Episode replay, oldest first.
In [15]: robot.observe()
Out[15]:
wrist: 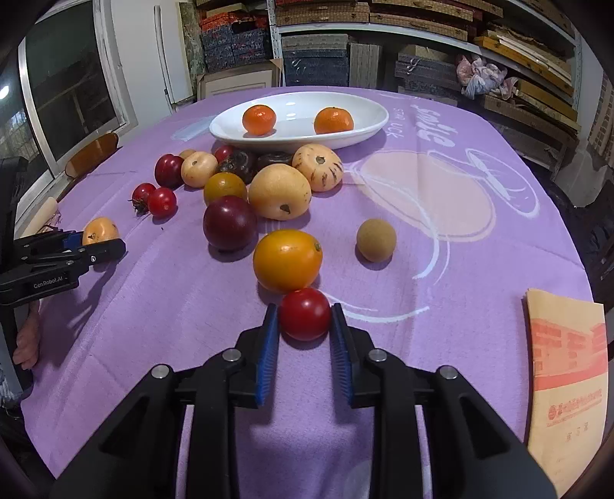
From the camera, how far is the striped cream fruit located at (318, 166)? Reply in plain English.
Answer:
I'd estimate 19.4 centimeters.
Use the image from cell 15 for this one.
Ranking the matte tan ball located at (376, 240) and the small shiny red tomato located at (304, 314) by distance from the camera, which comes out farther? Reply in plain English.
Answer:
It's the matte tan ball.
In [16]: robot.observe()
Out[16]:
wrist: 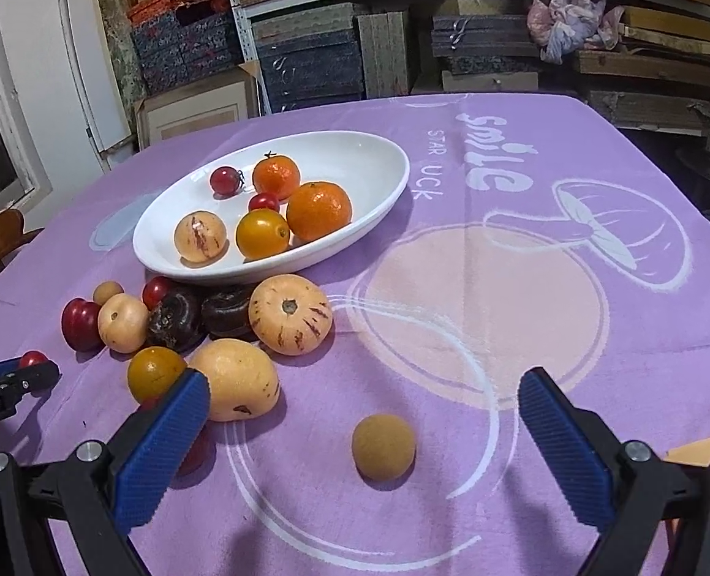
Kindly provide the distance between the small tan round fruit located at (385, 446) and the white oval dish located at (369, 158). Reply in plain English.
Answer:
29.1 centimeters or so.
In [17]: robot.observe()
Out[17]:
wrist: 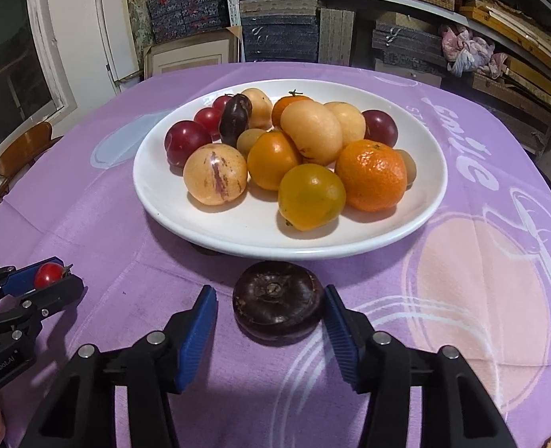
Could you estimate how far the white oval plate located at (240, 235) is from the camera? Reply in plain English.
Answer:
It's about 14.8 centimeters away.
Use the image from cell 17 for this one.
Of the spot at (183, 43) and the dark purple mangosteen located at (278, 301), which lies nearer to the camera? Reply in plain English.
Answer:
The dark purple mangosteen located at (278, 301) is the nearer one.
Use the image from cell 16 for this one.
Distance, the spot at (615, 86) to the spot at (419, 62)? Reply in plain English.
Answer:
It's about 76.6 centimeters.
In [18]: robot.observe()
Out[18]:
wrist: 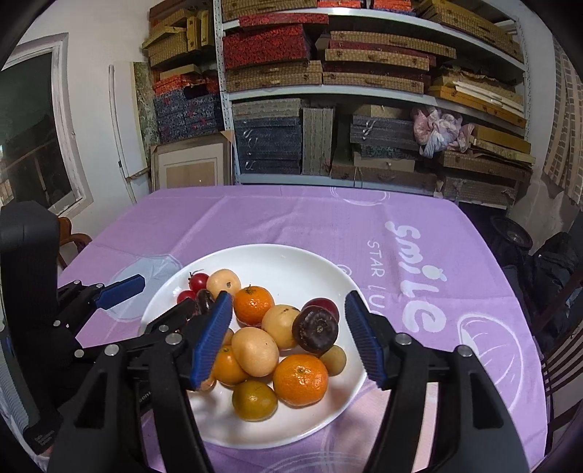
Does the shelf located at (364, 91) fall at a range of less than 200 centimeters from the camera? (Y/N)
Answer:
Y
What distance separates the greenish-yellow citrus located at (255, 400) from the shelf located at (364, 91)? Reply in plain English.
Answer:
About 124.3 centimeters apart.
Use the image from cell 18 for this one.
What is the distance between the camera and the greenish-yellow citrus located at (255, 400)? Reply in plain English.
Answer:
Estimated at 14.3 centimeters.
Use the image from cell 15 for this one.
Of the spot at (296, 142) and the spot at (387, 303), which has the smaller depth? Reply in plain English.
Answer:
That's the spot at (387, 303).
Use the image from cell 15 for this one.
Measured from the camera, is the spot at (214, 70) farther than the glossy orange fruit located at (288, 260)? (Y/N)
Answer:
Y
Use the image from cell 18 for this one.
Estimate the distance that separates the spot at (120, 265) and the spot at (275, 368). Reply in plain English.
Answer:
Roughly 38.3 centimeters in a straight line.
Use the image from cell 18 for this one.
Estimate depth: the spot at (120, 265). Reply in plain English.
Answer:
The camera is 35.8 centimeters from the spot at (120, 265).
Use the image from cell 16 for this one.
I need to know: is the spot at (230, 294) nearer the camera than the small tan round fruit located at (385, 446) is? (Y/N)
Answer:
N
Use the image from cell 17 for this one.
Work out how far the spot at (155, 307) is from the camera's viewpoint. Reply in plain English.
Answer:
Its depth is about 12.8 centimeters.
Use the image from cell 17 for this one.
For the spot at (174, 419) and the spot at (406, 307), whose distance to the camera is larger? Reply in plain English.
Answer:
It would be the spot at (406, 307).
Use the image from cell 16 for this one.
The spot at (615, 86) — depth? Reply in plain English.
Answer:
Roughly 95.1 centimeters.
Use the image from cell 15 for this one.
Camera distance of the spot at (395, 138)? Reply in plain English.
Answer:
The depth is 29.6 centimeters.
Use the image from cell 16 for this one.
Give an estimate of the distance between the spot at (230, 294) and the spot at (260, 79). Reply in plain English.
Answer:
134.4 centimeters
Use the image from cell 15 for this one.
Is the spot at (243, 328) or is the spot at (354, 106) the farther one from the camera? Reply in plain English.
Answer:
It's the spot at (354, 106).
